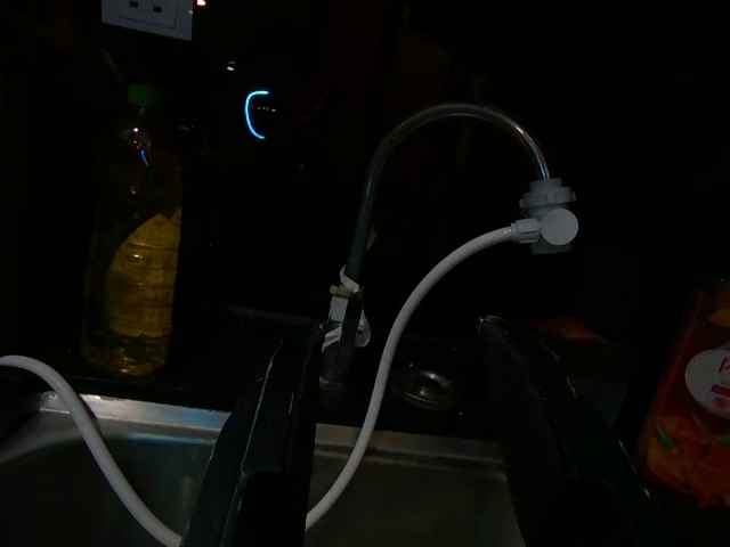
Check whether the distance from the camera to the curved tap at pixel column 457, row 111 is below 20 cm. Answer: no
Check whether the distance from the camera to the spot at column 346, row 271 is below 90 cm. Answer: yes
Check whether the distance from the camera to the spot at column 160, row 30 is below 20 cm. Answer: no
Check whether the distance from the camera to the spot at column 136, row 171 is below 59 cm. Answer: yes
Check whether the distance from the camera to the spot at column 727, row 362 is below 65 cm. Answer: yes
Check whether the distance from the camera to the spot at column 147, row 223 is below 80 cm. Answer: yes
